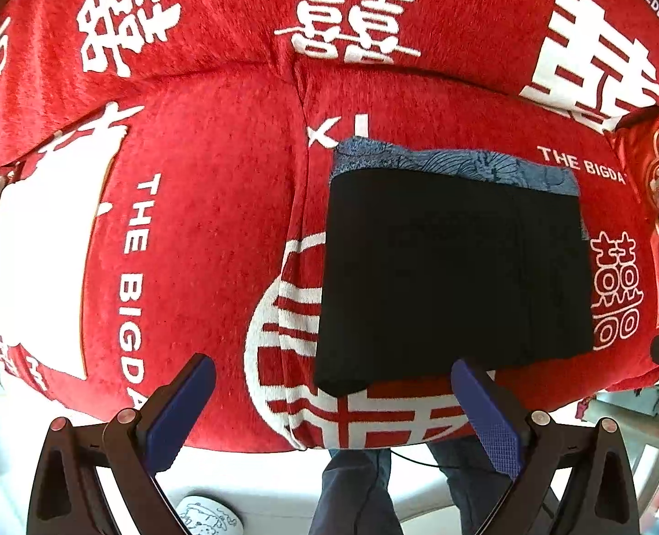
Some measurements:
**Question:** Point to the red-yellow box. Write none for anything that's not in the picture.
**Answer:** none

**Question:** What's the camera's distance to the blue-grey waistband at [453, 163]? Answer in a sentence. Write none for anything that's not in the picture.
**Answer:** I'd estimate 21.7 centimetres.

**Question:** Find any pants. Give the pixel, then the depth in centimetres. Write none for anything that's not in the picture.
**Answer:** [453, 273], 20.2 centimetres

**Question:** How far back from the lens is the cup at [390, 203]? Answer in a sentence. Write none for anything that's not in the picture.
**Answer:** none

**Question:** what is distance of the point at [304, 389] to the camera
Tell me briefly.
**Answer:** Maybe 28.2 centimetres.

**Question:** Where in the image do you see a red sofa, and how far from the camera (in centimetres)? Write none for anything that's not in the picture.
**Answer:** [201, 219], 28.9 centimetres

